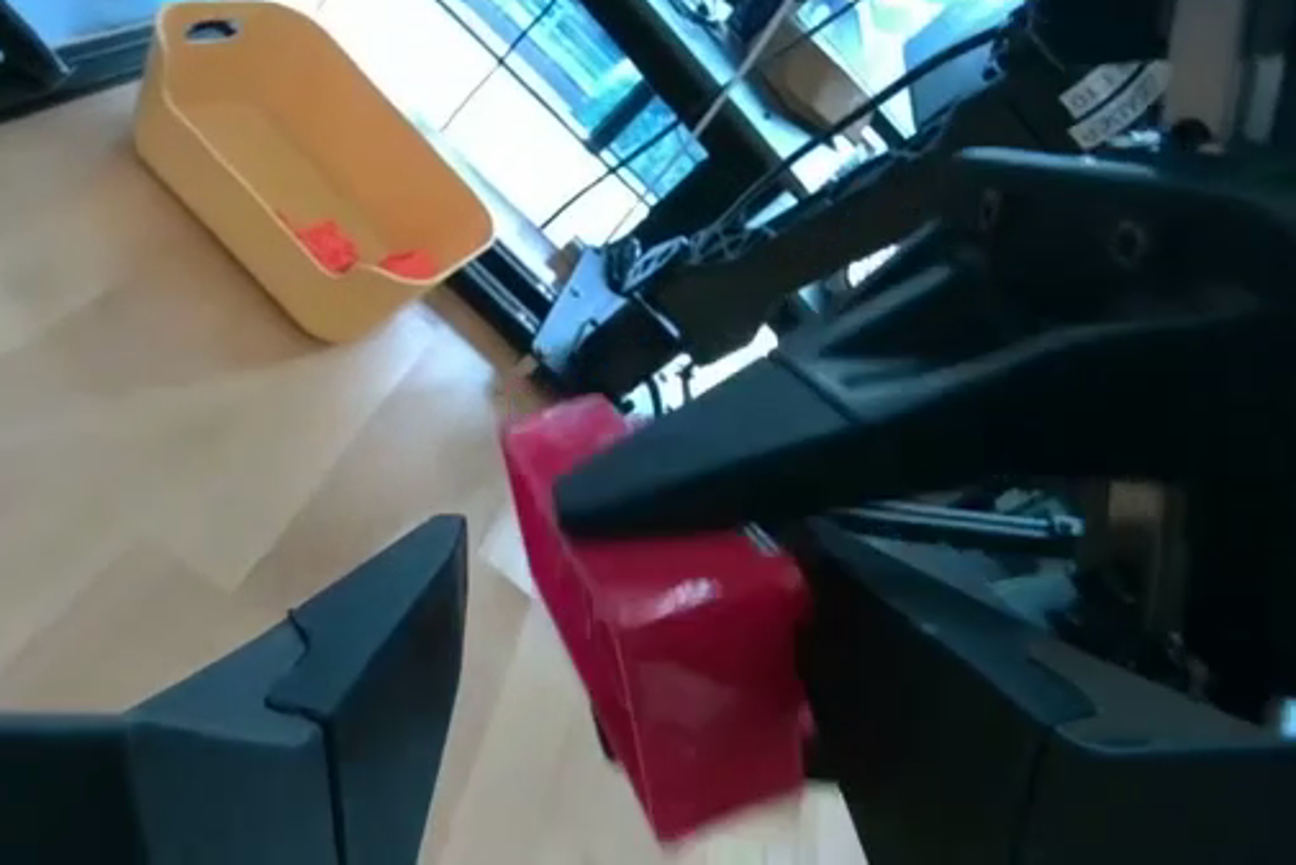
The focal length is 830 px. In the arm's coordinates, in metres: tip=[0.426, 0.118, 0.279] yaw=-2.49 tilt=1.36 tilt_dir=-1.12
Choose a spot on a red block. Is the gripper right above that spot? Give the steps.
Red block: at (660, 622)
Going straight down, the gripper lands at: (615, 556)
Offset right in the picture ≈ -0.003 m
Offset up in the picture ≈ -0.018 m
Picture right, in the arm's axes = (cos(yaw), sin(yaw)) = (cos(-2.49), sin(-2.49)) = (-0.795, -0.606)
Picture up, in the arm's axes = (-sin(yaw), cos(yaw)) = (0.606, -0.795)
Move = offset right × picture right + offset up × picture up = -0.003 × (-0.795, -0.606) + (-0.018) × (0.606, -0.795) = (-0.009, 0.016) m
New position = tip + move = (0.426, 0.118) + (-0.009, 0.016) = (0.417, 0.134) m
Length of the move = √((-0.009)² + 0.016²) = 0.018 m
Lined up (within 0.02 m)? 0.018 < 0.02, so yes
